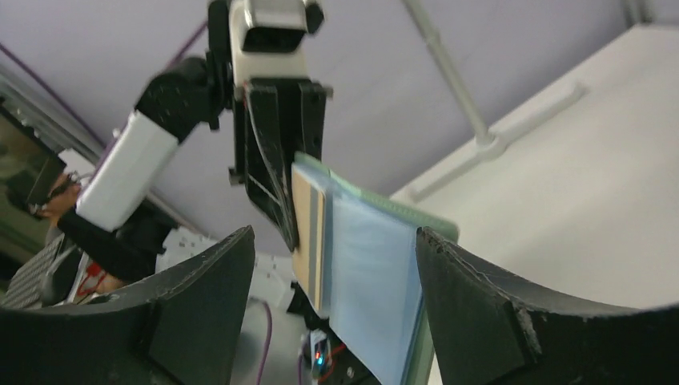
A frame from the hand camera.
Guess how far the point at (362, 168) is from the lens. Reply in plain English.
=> It's about 31.3 in away.
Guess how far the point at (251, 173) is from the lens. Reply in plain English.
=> It's about 11.3 in away.
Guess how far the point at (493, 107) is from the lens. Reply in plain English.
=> It's about 29.6 in away.
